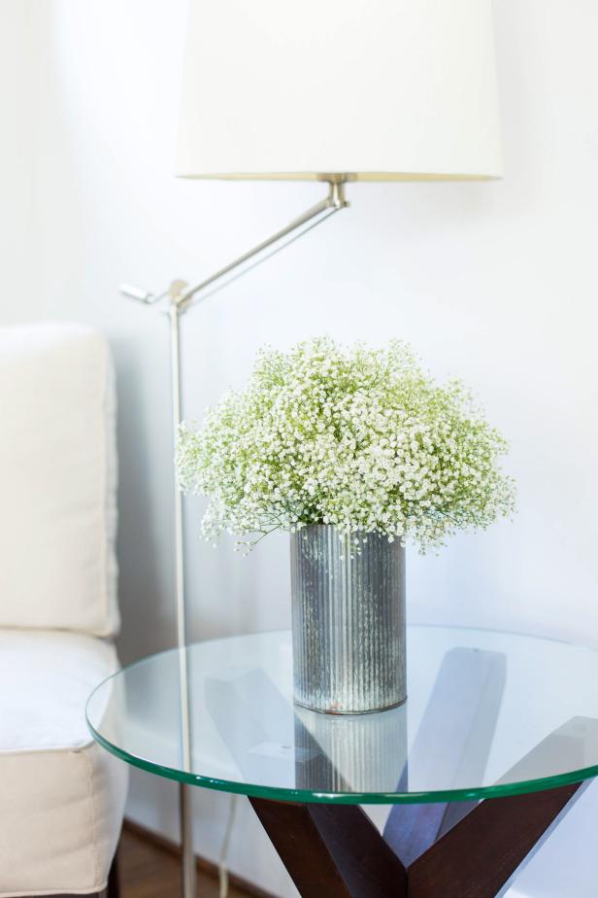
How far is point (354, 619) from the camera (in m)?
0.97
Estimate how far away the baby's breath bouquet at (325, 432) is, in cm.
95.3
